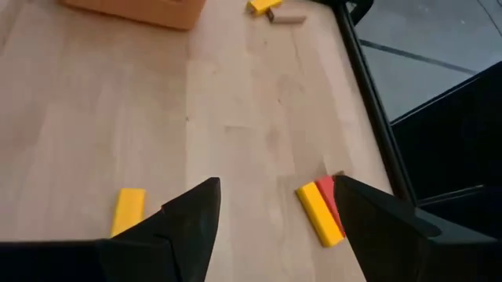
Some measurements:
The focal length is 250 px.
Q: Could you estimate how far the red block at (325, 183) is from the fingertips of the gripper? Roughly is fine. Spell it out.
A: two hundred thirty millimetres
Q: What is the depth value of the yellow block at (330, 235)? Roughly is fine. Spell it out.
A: two hundred ninety-four millimetres
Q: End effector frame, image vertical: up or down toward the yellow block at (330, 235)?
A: down
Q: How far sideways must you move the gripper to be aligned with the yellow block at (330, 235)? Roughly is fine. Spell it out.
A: eighty millimetres right
